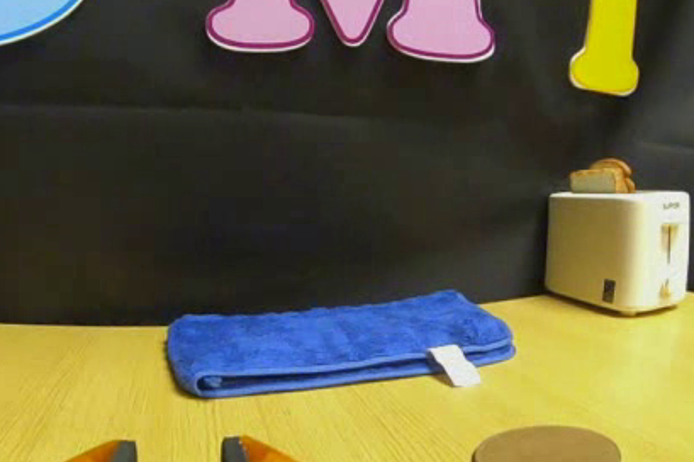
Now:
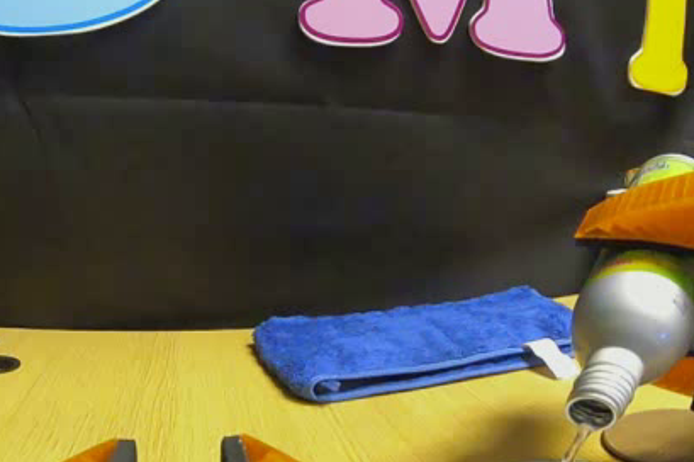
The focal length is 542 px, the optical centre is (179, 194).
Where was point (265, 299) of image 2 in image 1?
[190, 299]
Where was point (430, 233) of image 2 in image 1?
[350, 234]
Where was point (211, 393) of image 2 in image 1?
[113, 385]
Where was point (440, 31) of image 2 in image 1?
[354, 34]
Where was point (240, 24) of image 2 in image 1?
[153, 32]
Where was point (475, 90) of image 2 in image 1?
[395, 93]
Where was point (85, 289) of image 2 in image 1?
[13, 285]
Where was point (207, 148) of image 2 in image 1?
[121, 152]
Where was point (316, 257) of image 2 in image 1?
[233, 257]
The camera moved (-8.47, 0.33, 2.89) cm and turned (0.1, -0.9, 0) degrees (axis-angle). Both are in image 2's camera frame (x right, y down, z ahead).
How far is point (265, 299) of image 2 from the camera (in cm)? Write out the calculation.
In image 1: (190, 299)
Lens distortion: too large to triangulate
Estimated depth ≈ 62.5 cm
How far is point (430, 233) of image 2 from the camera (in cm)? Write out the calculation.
In image 1: (350, 234)
Lens distortion: too large to triangulate
Estimated depth ≈ 61.6 cm
